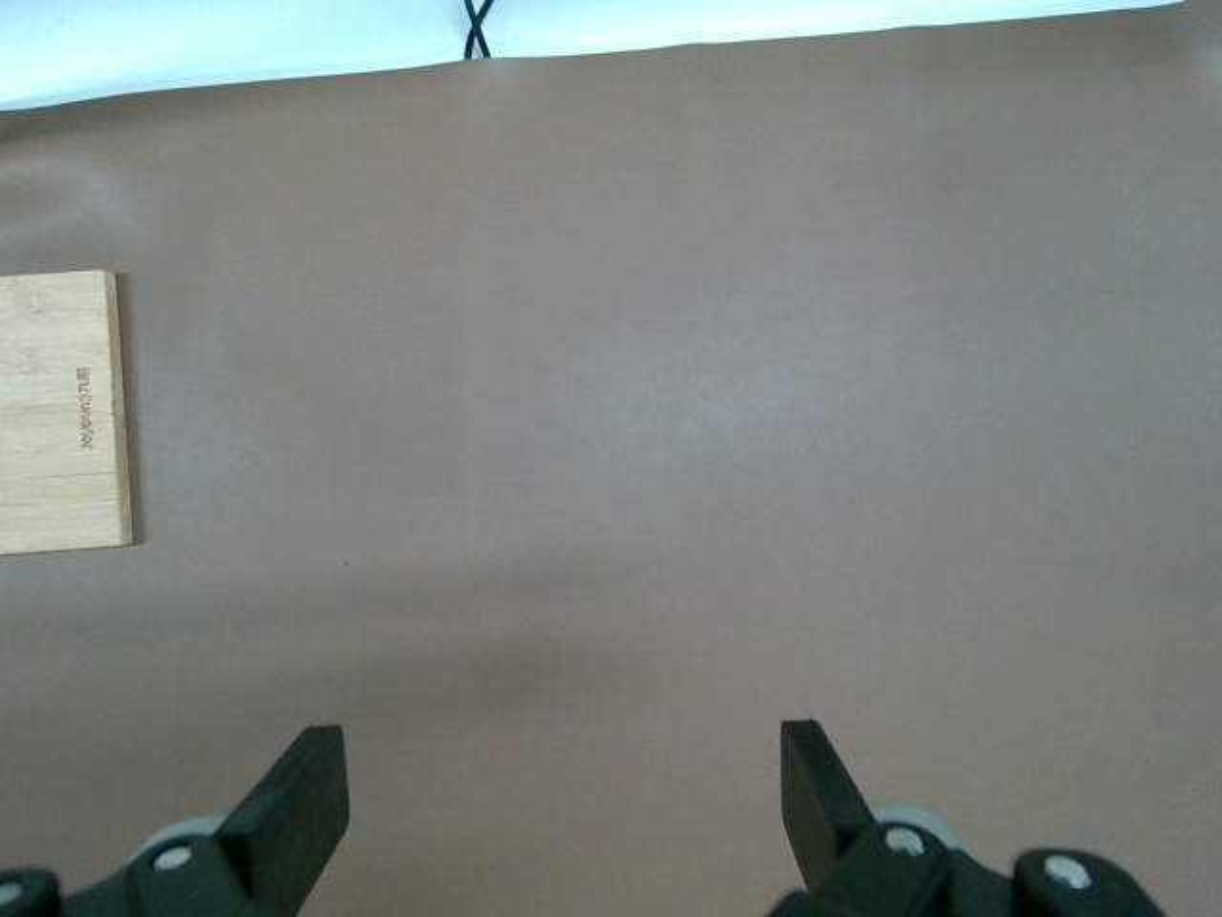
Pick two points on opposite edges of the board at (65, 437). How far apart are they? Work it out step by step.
Real span ≈ 23.6 cm
Edges: (65, 274), (65, 549)
Span in the image = 549 - 274 = 275 px
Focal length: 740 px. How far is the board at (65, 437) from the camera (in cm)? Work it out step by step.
Distance = focal length · real span / span in the image = 740 · 23.6 / 275 = 63.5 cm
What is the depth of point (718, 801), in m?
0.638
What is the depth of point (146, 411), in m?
0.641
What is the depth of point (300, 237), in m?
0.641
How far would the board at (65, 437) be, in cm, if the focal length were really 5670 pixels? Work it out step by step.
Distance = focal length · real span / span in the image = 5670 · 23.6 / 275 = 486.6 cm
